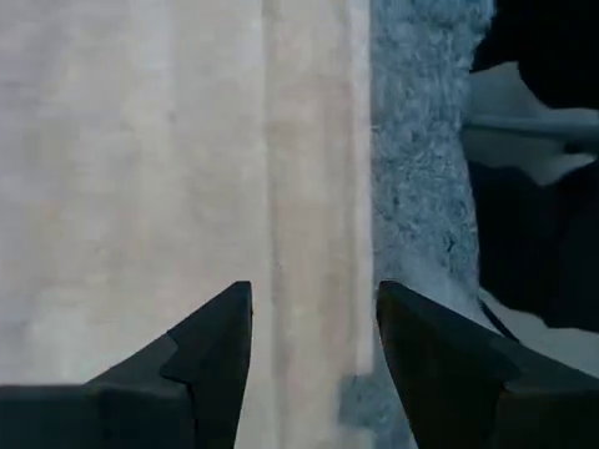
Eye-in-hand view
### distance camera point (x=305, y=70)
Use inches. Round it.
It's about 8in away.

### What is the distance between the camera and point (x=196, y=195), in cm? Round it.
I'd say 19cm.

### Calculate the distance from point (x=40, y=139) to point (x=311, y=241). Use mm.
They're about 131mm apart.

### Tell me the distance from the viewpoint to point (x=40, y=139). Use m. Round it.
Approximately 0.17m.

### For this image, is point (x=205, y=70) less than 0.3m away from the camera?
yep

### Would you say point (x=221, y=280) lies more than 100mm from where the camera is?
yep

